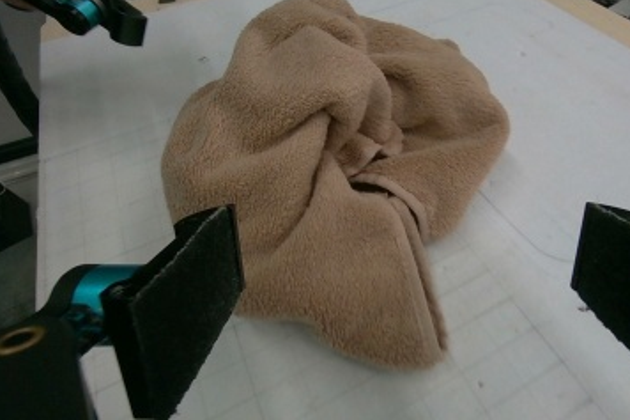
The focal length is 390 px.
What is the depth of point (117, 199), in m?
0.263
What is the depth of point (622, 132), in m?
0.281
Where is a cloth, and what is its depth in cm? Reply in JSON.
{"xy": [335, 163], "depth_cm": 20.5}
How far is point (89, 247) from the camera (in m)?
0.241
